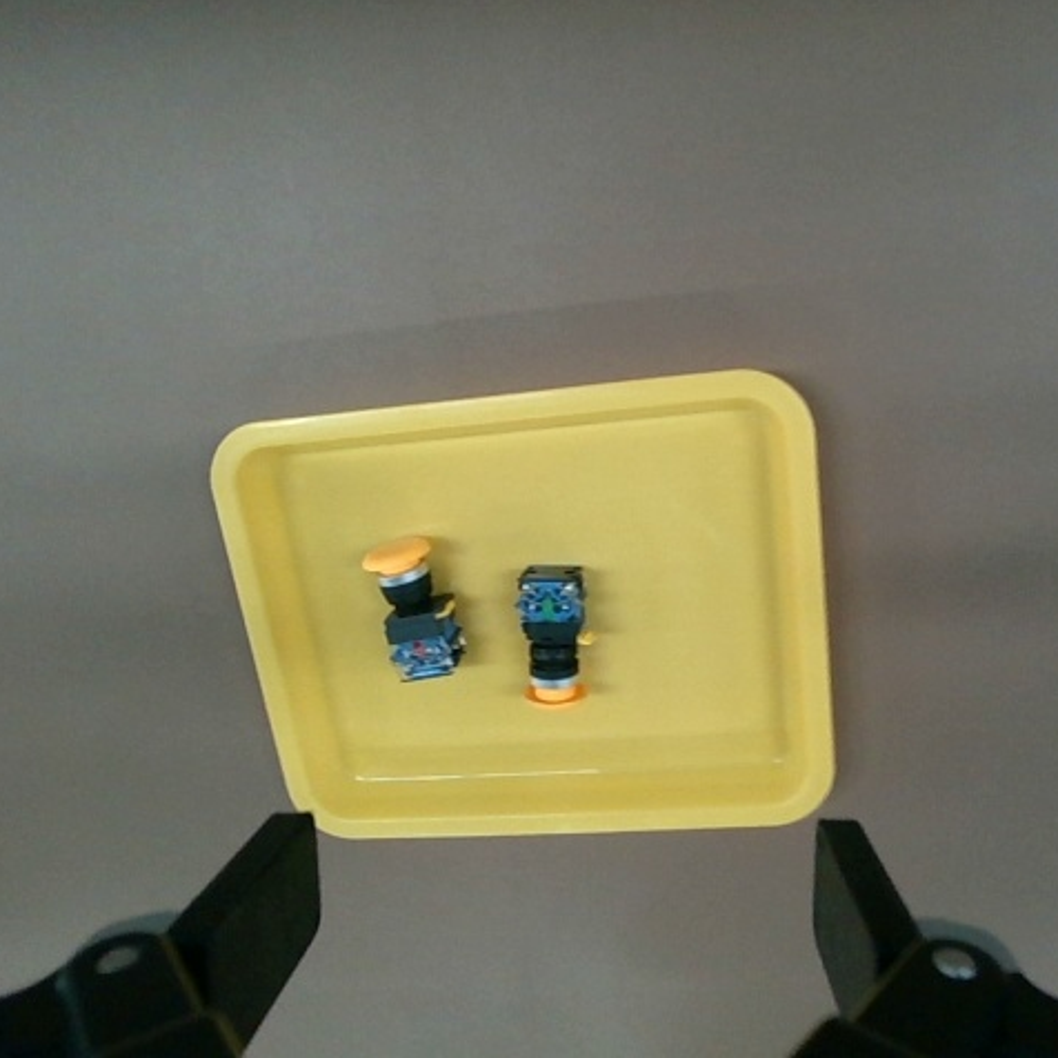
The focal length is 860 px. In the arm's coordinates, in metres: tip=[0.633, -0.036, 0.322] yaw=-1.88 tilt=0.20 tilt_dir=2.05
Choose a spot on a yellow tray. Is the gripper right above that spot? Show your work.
Yellow tray: at (674, 485)
Spot straight below the gripper: (689, 487)
Gap right in the image ≈ -0.008 m
Gap up in the image ≈ 0.001 m
Image right, in the arm's axes = (cos(yaw), sin(yaw)) = (cos(-1.88), sin(-1.88)) = (-0.304, -0.953)
Image up, in the arm's axes = (-sin(yaw), cos(yaw)) = (0.953, -0.304)
Move = gap right × image right + gap up × image up = -0.008 × (-0.304, -0.953) + 0.001 × (0.953, -0.304) = (0.003, 0.007) m
Goal = tip + move = (0.633, -0.036) + (0.003, 0.007) = (0.636, -0.029) m
Length of the move = √(0.003² + 0.007²) = 0.008 m
Lined up (within 0.02 m)? 0.008 < 0.02, so yes
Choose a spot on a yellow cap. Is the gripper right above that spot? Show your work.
Yellow cap: at (396, 556)
Spot straight below the gripper: (689, 487)
Gap right in the image ≈ -0.160 m
Gap up in the image ≈ -0.035 m
Image right, in the arm's axes = (cos(yaw), sin(yaw)) = (cos(-1.88), sin(-1.88)) = (-0.304, -0.953)
Image up, in the arm's axes = (-sin(yaw), cos(yaw)) = (0.953, -0.304)
Move = gap right × image right + gap up × image up = -0.160 × (-0.304, -0.953) + (-0.035) × (0.953, -0.304) = (0.015, 0.163) m
Goal = tip + move = (0.633, -0.036) + (0.015, 0.163) = (0.648, 0.127) m
Length of the move = √(0.015² + 0.163²) = 0.164 m
Lined up (within 0.02 m)? 0.164 ≥ 0.02, so no
